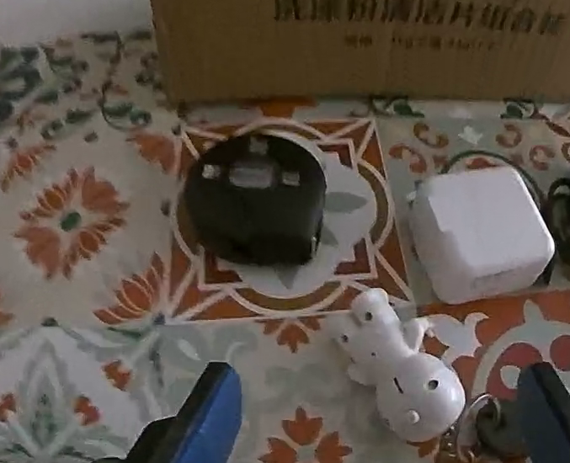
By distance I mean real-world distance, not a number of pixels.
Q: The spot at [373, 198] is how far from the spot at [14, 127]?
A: 19.2 cm
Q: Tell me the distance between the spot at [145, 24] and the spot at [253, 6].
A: 12.8 cm
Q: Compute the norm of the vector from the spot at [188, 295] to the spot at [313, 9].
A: 12.5 cm
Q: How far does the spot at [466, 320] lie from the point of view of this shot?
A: 18.2 cm
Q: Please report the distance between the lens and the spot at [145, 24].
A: 29.6 cm
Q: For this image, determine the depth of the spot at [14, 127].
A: 24.8 cm
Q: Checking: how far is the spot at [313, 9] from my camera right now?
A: 20.1 cm
